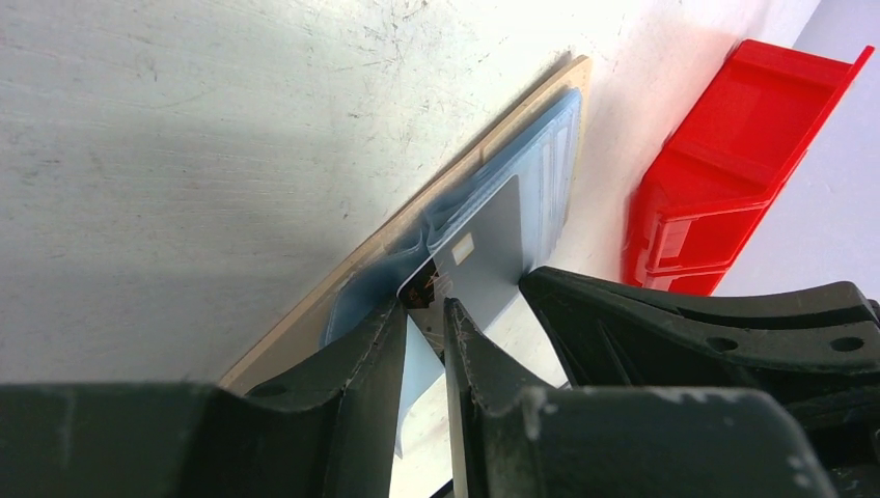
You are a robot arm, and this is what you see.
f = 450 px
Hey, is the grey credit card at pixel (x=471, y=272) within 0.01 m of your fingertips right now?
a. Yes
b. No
b
